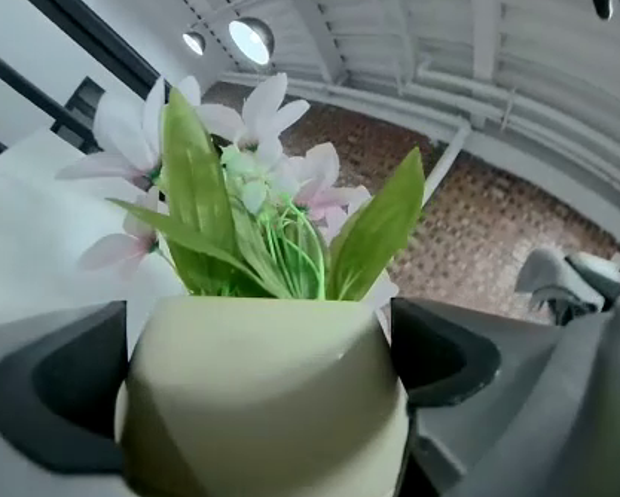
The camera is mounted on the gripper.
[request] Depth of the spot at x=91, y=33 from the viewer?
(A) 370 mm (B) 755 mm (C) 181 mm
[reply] (C)
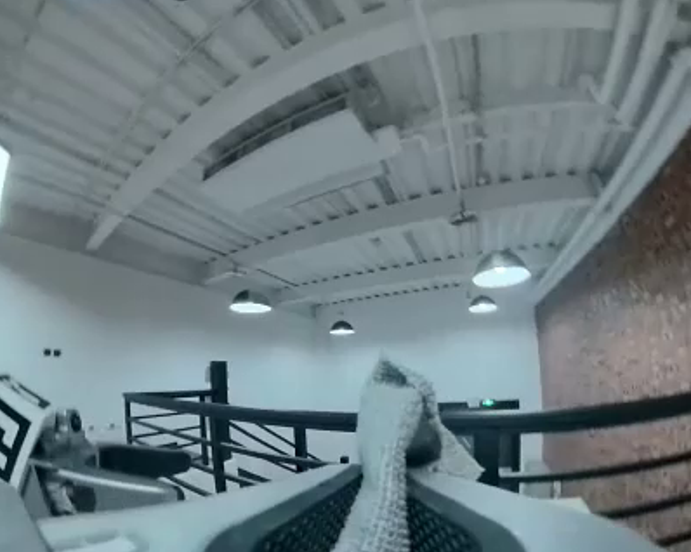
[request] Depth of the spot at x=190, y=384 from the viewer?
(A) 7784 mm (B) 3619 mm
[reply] (B)
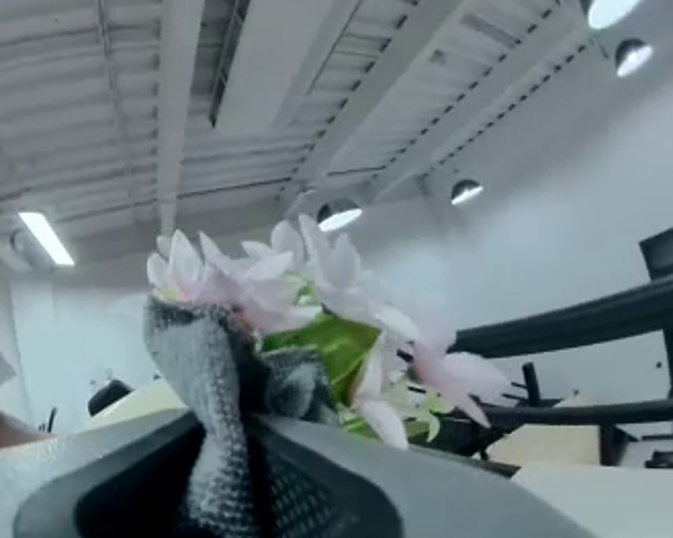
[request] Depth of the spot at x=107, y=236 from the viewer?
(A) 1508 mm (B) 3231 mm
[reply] (B)
